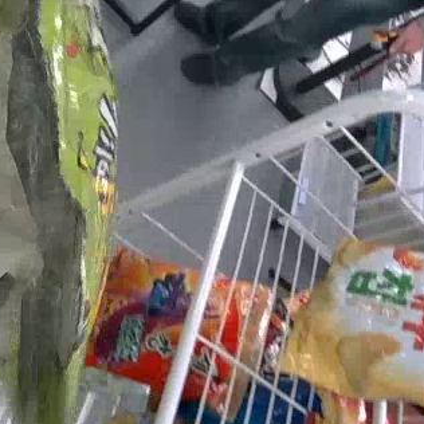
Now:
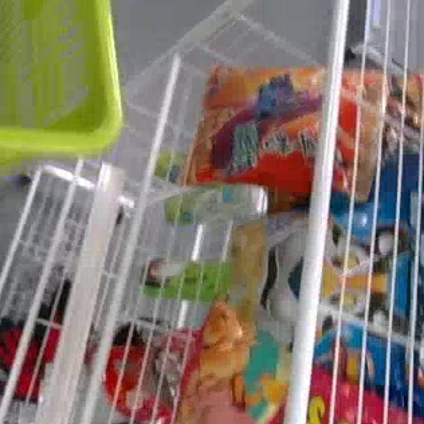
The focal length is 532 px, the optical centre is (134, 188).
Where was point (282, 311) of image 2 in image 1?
out of view
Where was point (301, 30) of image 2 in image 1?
hidden
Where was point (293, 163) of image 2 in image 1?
hidden
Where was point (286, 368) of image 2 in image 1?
out of view
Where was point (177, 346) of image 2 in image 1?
out of view
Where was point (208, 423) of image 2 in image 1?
out of view
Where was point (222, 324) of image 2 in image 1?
out of view
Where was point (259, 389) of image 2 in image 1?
out of view
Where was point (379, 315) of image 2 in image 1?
out of view
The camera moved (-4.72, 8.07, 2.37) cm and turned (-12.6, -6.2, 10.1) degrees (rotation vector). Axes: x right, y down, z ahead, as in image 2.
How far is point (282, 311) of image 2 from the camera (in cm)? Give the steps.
Match in image 1: out of view, so can't triangulate
Depth by eye ≈ 53.5 cm
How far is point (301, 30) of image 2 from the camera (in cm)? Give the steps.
Match in image 1: hidden, so can't triangulate
Depth by eye ≈ 209.6 cm
